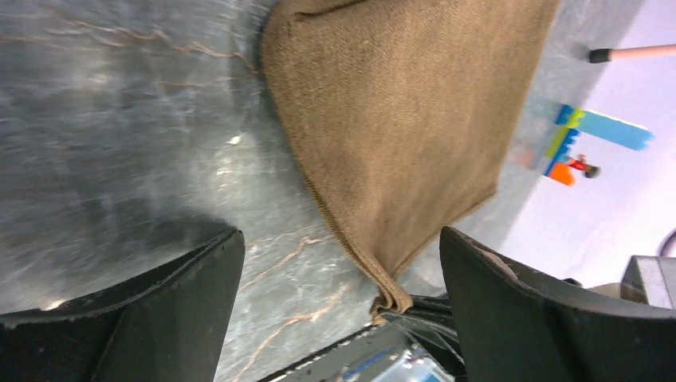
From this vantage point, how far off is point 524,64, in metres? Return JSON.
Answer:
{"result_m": 0.275}
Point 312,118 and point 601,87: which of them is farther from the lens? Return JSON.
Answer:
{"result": "point 601,87"}
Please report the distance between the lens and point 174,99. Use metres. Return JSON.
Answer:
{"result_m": 0.104}
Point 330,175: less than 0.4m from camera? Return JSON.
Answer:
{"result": true}
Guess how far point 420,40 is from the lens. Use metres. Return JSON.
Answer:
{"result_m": 0.167}
